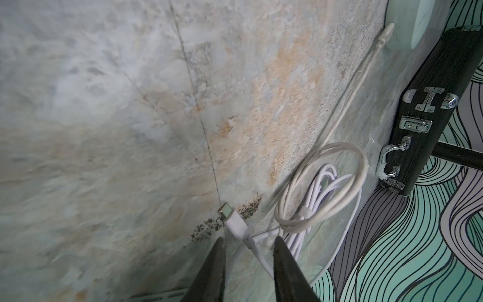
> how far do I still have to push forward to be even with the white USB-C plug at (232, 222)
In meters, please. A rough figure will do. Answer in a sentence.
The remaining forward travel before the fingers are even with the white USB-C plug at (232, 222) is 0.02m.
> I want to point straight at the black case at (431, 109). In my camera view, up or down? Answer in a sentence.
In my own camera frame, to point at the black case at (431, 109) I have to go up.
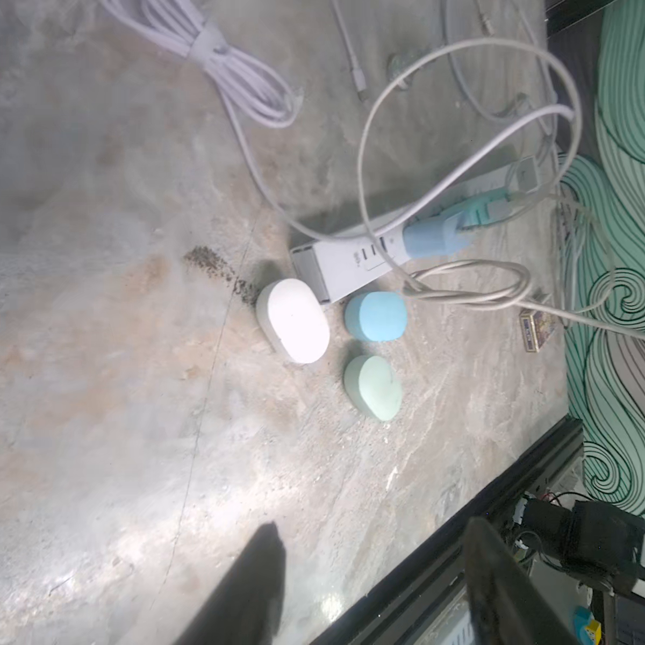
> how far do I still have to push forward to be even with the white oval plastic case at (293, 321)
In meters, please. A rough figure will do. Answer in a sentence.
The remaining forward travel before the fingers are even with the white oval plastic case at (293, 321) is 0.16m.
